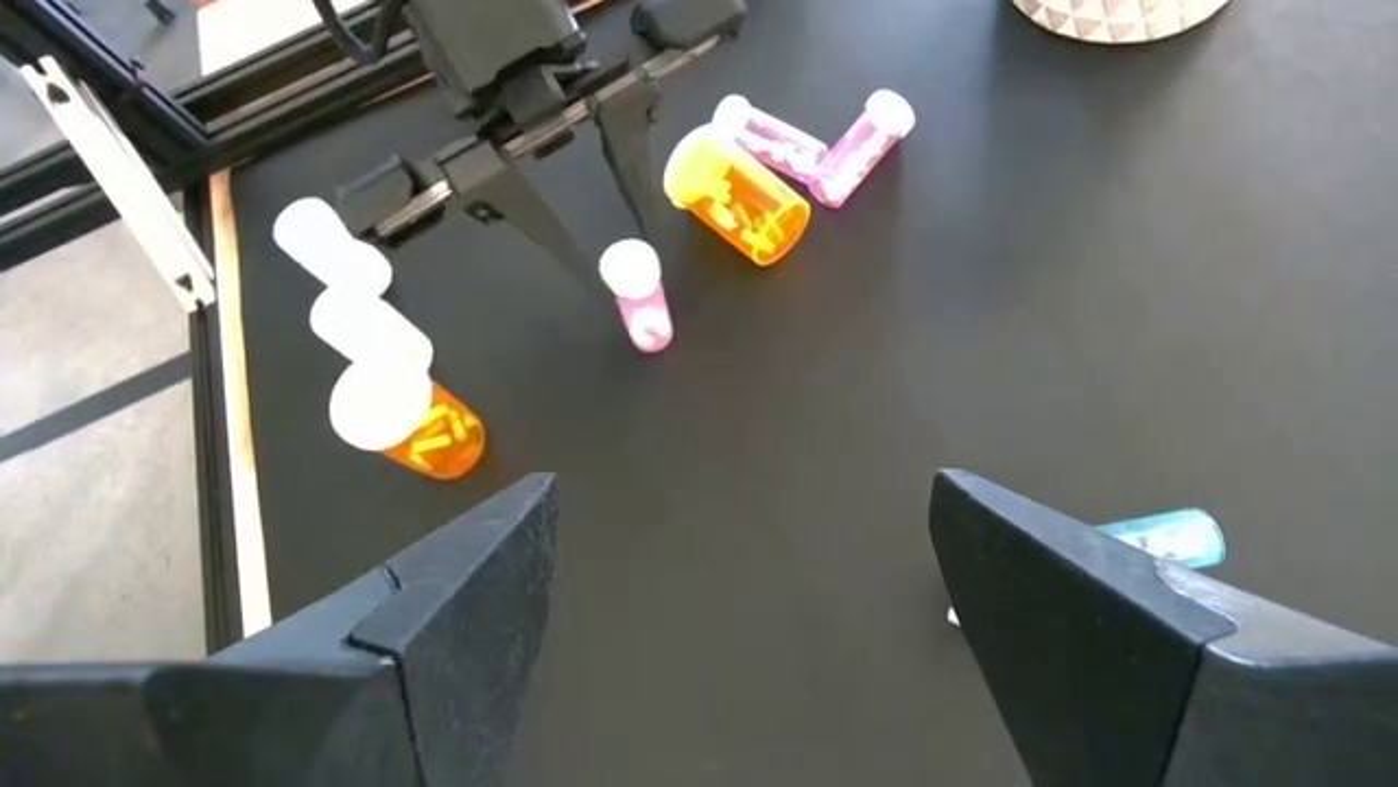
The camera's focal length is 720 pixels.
Input: Suppose the camera faces due south. Is the white cap seen at (381, 396) on the west or east side of the pink bottle seen at (628, 265)?
(A) east
(B) west
Output: A
Input: If the photo were flipped vertically, which side would the white cap seen at (381, 396) be on, right or left?
(A) left
(B) right
Output: A
